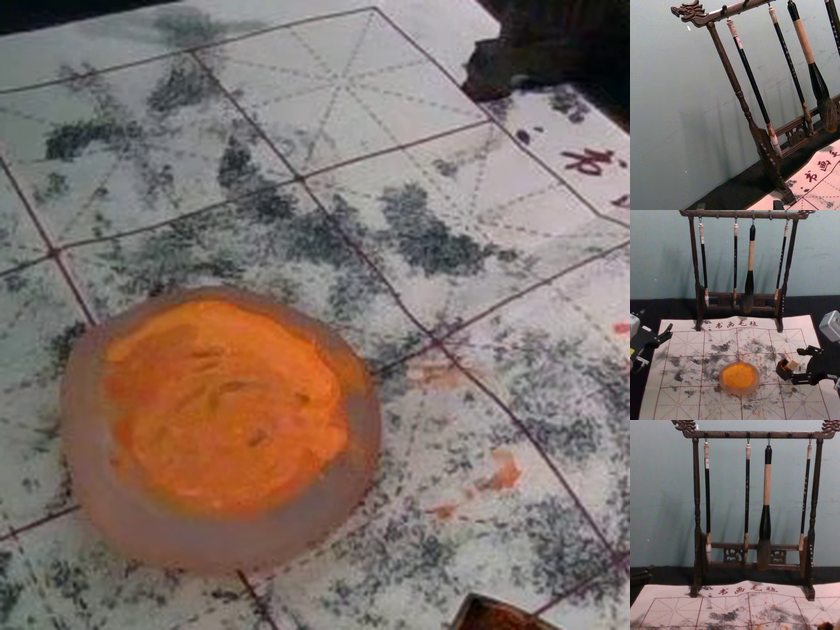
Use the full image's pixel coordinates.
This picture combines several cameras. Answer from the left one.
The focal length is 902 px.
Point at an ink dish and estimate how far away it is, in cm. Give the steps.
Location: (163, 533)
Opposite edges: (62, 431), (379, 431)
Apparent size = 379 − 62 = 317 px
Actual size ≈ 9.3 cm
Depth = focal length × actual size ÷ apparent size = 902 × 9.3 ÷ 317 = 26.5 cm
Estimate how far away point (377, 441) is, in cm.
27.6
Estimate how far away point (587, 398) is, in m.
0.303
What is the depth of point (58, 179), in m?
0.342
